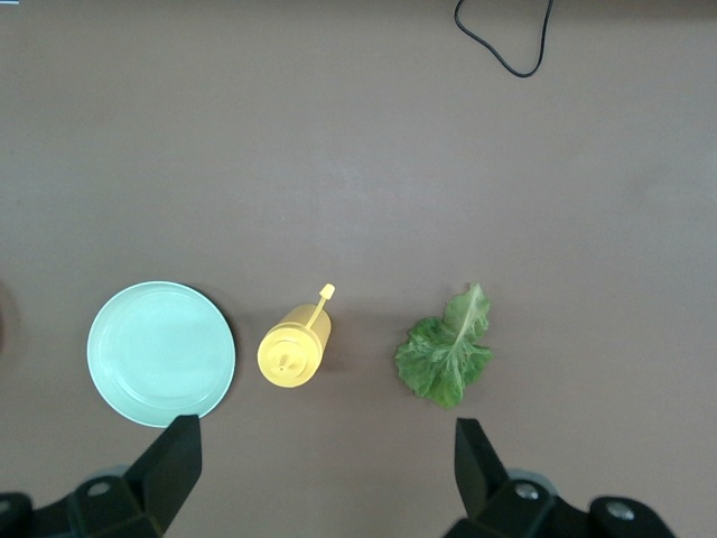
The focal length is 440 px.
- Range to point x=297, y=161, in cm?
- 58.0 cm
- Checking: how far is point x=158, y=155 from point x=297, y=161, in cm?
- 18.8 cm
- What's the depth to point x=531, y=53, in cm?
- 56.8 cm
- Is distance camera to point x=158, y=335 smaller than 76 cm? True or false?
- true
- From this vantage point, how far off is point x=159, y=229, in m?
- 0.587 m
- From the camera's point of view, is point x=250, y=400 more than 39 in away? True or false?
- false
